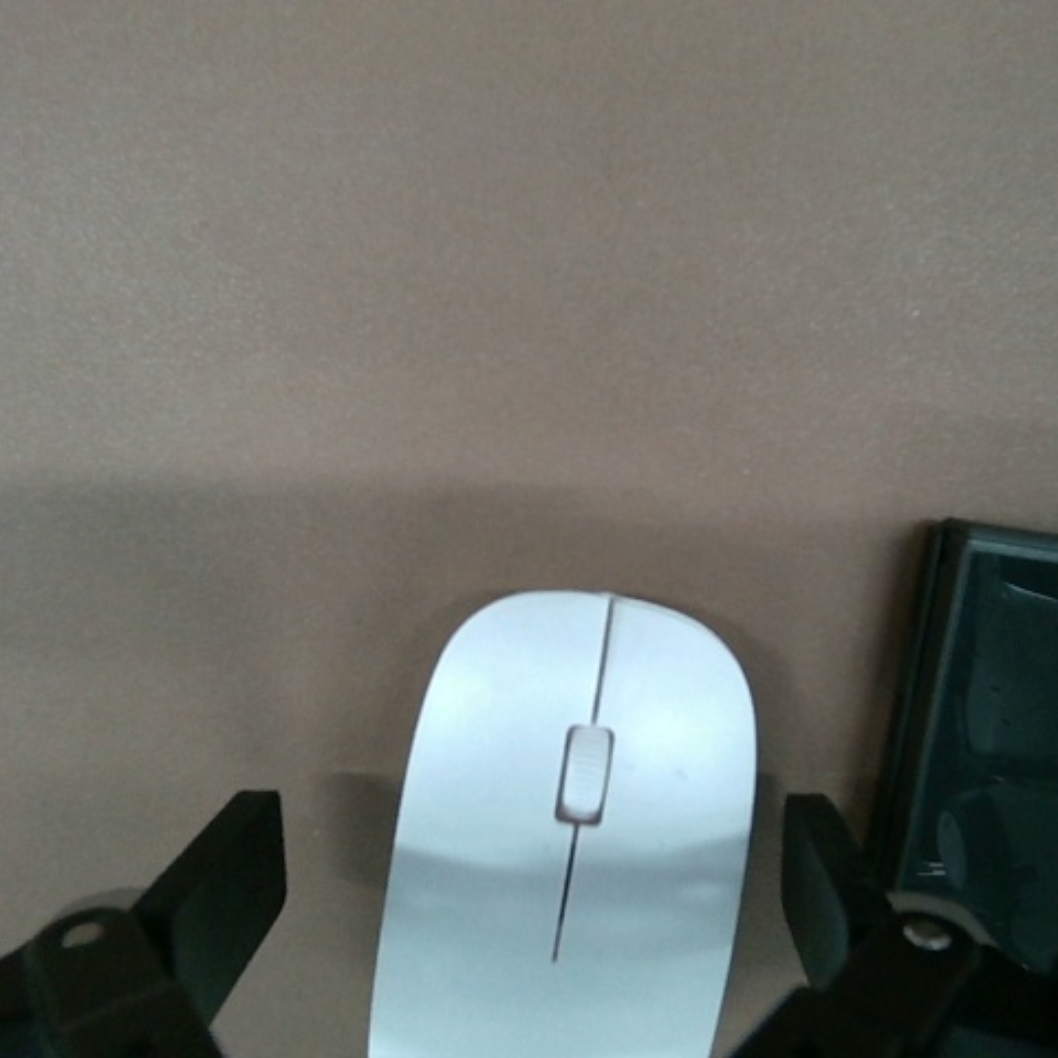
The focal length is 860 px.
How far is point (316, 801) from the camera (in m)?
0.15
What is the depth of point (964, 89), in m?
0.14
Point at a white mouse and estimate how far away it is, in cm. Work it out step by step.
Position in the image: (565, 887)
Edges: (400, 812), (743, 861)
Apparent span = √((743 − 400)² + (861 − 812)²) = 346 px
Real span ≈ 5.3 cm
Distance from the camera = focal length × real span ÷ apparent span = 860 × 5.3 ÷ 346 = 13.2 cm
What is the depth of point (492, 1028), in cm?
13.3
